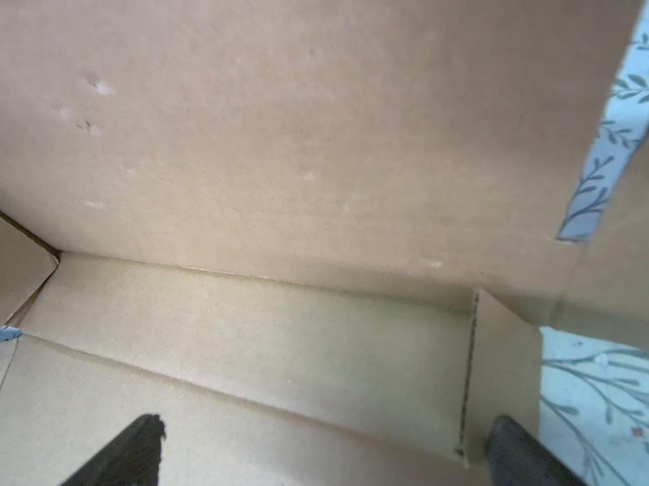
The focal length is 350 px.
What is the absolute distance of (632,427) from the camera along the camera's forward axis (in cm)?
11.3

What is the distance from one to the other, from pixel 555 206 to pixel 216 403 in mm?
153

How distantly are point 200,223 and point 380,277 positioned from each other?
0.076 m

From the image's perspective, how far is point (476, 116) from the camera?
72mm

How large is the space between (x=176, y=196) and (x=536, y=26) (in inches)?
4.67

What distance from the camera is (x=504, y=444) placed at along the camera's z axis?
0.089 m

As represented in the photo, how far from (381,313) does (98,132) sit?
0.121 meters

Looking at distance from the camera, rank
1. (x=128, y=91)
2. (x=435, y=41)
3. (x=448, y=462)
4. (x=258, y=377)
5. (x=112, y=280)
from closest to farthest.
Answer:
(x=435, y=41)
(x=128, y=91)
(x=448, y=462)
(x=258, y=377)
(x=112, y=280)

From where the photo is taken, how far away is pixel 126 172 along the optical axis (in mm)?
128

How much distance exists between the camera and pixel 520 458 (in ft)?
0.269

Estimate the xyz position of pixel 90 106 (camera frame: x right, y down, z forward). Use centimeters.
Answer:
(-7.0, -3.9, 10.5)

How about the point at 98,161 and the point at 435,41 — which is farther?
the point at 98,161

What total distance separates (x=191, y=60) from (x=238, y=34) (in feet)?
0.051

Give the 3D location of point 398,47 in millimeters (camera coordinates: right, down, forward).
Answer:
(14, -35, 66)

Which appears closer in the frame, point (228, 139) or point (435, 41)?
point (435, 41)

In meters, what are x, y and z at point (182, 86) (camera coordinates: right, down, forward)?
(-0.036, -0.037, 0.088)

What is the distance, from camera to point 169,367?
0.177m

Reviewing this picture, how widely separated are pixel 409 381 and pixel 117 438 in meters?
0.100

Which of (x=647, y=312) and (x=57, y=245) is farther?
(x=57, y=245)

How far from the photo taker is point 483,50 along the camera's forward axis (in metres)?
0.062

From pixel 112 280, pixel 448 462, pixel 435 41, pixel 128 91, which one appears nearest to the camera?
pixel 435 41

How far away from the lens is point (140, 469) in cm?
8.4

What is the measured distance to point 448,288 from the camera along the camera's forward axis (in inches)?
4.99
